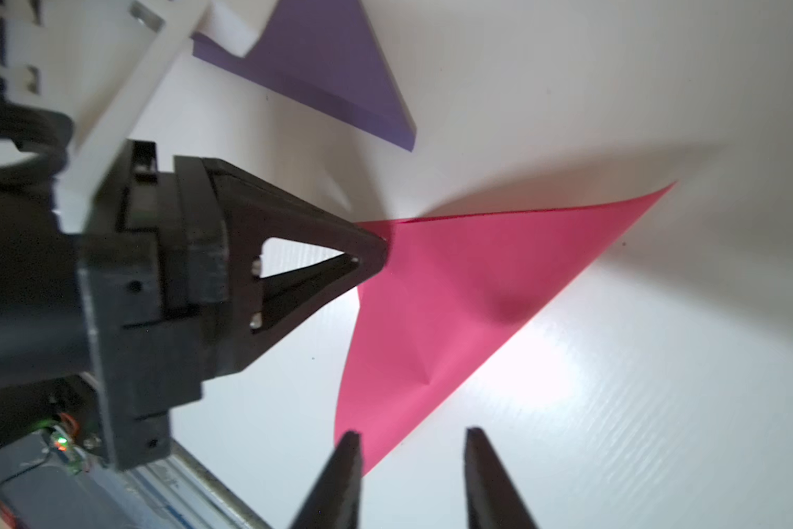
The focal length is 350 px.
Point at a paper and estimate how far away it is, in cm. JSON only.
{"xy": [471, 274], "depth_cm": 15.5}
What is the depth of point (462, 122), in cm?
14.3
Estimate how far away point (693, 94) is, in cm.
11.4
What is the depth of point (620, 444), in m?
0.148
